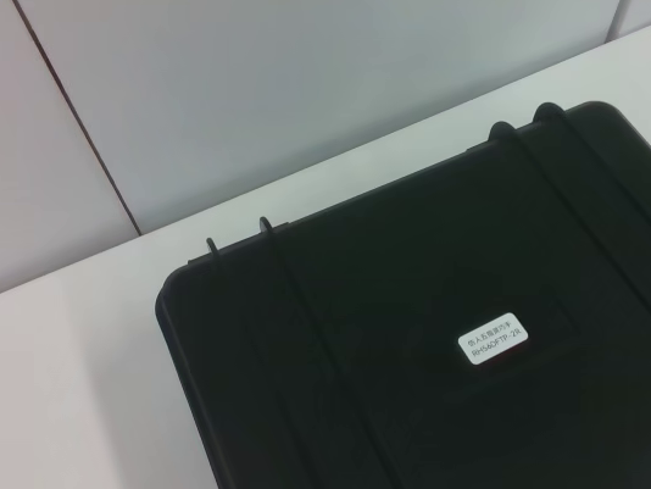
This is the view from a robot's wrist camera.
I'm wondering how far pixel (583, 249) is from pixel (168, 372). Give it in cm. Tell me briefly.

The 3D distance between pixel (168, 372) and pixel (583, 249) comes to 24.5 centimetres.

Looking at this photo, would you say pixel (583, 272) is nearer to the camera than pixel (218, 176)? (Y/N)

Y

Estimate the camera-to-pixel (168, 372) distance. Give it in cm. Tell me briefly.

The distance from the camera to pixel (168, 372) is 44.5 centimetres.

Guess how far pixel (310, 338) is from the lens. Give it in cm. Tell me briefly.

Pixel (310, 338) has a depth from the camera of 34.4 centimetres.

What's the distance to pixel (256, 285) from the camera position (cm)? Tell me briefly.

The depth of pixel (256, 285) is 36.3 centimetres.

